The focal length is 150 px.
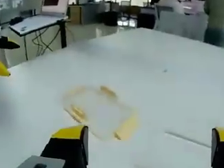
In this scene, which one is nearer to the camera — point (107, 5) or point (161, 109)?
point (161, 109)

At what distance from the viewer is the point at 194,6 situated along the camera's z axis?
2.495m

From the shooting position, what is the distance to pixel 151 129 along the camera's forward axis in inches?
11.50

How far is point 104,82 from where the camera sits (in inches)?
17.79

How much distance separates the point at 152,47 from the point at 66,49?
0.450 meters

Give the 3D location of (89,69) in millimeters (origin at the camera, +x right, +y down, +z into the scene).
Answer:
(-80, -51, 523)

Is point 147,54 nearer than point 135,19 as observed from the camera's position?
Yes

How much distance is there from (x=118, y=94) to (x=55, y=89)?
0.190m

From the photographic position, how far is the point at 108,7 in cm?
511.6

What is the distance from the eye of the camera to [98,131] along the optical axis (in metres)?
0.292

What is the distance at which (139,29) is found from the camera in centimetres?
111.7

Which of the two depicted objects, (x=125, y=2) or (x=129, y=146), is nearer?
(x=129, y=146)

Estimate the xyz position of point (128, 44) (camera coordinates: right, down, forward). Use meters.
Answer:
(0.086, -0.213, 0.767)

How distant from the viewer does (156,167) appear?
0.713ft

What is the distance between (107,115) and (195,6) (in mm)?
3320

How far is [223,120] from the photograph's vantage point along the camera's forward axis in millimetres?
277

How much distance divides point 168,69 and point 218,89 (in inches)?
7.92
